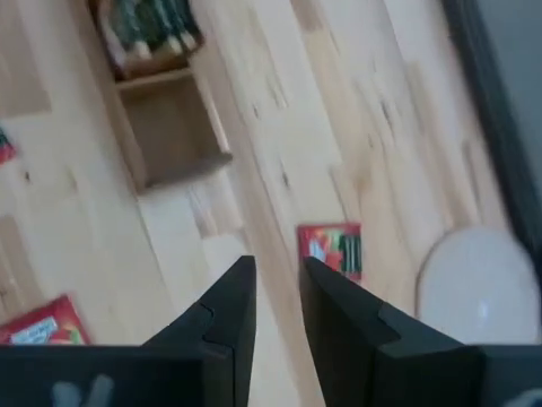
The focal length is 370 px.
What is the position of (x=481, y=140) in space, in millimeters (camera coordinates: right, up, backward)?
(275, 82, -502)

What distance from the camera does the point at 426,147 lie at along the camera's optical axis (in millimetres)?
461

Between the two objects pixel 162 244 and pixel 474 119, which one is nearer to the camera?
pixel 162 244

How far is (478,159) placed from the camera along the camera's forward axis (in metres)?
0.495

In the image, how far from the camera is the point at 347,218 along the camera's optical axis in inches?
15.90

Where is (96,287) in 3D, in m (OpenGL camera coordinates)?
(-0.146, -0.070, -0.294)

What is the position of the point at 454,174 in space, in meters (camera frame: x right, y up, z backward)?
(0.228, 0.036, -0.476)

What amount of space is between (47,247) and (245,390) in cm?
27.1

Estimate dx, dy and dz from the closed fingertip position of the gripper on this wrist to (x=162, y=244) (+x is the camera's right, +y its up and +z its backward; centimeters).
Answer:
(-9.9, -1.7, -21.0)

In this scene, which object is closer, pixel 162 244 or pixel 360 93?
pixel 162 244

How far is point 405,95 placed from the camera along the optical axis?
1.495 ft

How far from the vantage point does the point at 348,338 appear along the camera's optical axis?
7.0 cm

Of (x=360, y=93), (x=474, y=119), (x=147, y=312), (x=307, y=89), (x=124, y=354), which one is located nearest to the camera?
(x=124, y=354)

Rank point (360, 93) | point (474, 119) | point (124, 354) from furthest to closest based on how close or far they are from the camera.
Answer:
point (474, 119)
point (360, 93)
point (124, 354)

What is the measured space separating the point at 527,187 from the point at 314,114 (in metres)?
0.319

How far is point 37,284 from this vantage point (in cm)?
27.6

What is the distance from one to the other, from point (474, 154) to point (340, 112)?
20.6cm

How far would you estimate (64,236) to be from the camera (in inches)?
11.33

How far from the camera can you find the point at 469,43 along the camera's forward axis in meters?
0.486

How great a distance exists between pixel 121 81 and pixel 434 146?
370 millimetres

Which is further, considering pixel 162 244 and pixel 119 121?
pixel 162 244

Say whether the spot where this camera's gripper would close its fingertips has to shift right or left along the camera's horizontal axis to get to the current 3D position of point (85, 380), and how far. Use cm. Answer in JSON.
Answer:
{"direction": "left", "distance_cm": 2.1}

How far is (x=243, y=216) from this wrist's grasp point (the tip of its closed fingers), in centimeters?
24.7

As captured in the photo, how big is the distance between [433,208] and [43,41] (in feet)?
1.452

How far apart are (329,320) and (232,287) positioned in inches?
0.88

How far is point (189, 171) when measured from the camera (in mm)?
272

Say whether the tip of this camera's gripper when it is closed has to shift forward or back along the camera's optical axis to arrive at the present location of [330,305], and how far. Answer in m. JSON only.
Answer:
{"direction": "back", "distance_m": 0.030}
